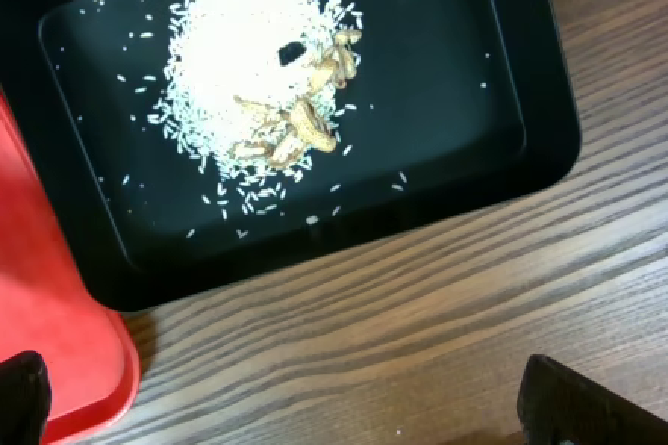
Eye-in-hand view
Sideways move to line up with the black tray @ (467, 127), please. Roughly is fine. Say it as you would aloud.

right by ten centimetres

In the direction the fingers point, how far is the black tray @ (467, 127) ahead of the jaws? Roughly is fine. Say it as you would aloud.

twenty centimetres

